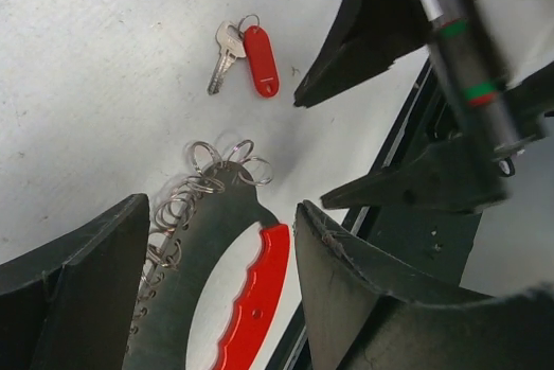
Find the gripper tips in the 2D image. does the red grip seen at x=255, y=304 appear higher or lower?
Lower.
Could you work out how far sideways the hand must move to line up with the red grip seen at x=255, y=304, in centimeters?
1.8 cm to the right.
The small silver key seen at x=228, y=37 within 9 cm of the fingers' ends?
Nope.
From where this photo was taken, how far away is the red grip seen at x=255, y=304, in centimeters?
26.1 cm.
